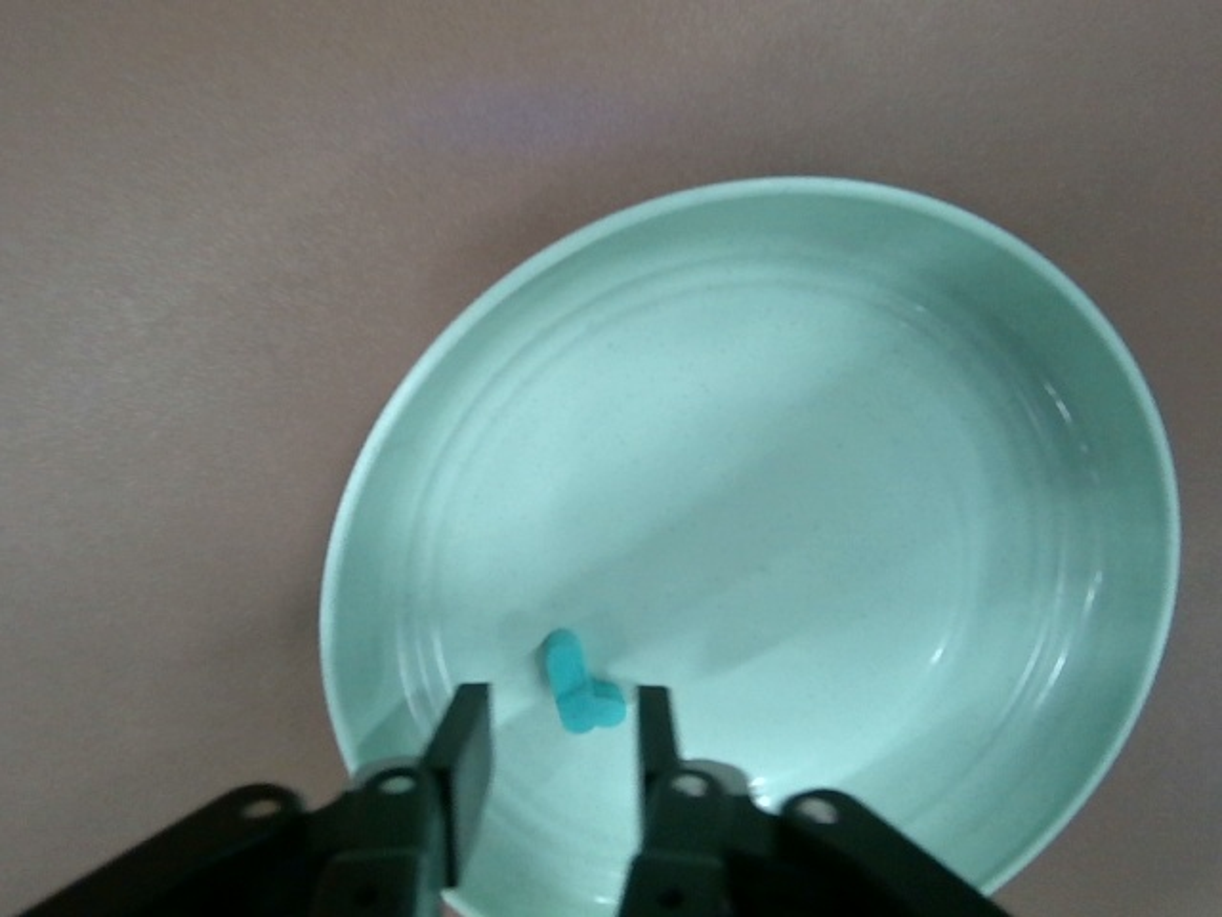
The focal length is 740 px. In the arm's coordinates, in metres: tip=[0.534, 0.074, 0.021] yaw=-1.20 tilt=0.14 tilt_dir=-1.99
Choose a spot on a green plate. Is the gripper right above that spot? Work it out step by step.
Green plate: at (799, 440)
Where the gripper would land: (563, 682)
Error right in the image: about 0.059 m
Error up in the image: about 0.059 m
Image right, in the arm's axes = (cos(yaw), sin(yaw)) = (cos(-1.20), sin(-1.20)) = (0.362, -0.932)
Image up, in the arm's axes = (-sin(yaw), cos(yaw)) = (0.932, 0.362)
Move = error right * image right + error up * image up = 0.059 * (0.362, -0.932) + 0.059 * (0.932, 0.362) = (0.076, -0.034) m
Target = tip + move = (0.534, 0.074) + (0.076, -0.034) = (0.610, 0.040) m
Length of the move = sqrt(0.076^2 + (-0.034)^2) = 0.083 m
Lined up (within 0.02 m)? 0.083 >= 0.02, so no
